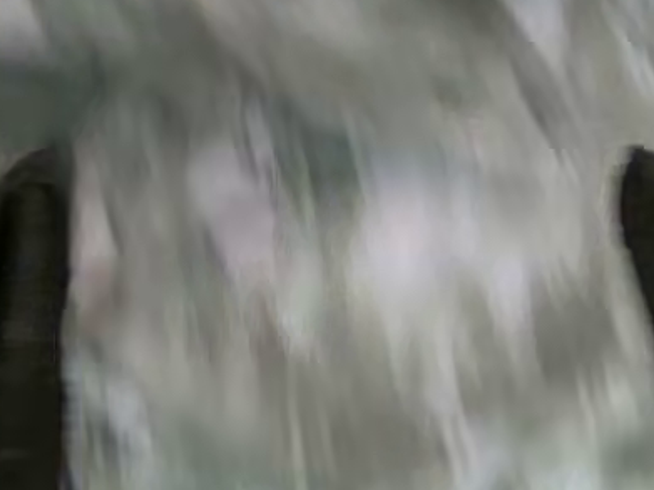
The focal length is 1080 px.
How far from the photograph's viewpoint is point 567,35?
256mm

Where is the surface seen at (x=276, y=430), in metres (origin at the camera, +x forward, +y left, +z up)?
(0.325, 0.016, -0.056)

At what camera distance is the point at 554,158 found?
0.877ft

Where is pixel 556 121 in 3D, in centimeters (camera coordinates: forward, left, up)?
(26.4, -5.5, 3.0)

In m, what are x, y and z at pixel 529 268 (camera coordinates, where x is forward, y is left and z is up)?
(0.275, -0.050, -0.006)

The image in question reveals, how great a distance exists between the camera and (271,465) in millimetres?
329

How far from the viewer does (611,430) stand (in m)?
0.276

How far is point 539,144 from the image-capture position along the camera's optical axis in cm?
26.7

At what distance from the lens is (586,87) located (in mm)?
258

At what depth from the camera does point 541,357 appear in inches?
11.04

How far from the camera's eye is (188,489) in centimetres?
34.5

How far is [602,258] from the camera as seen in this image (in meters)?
0.265
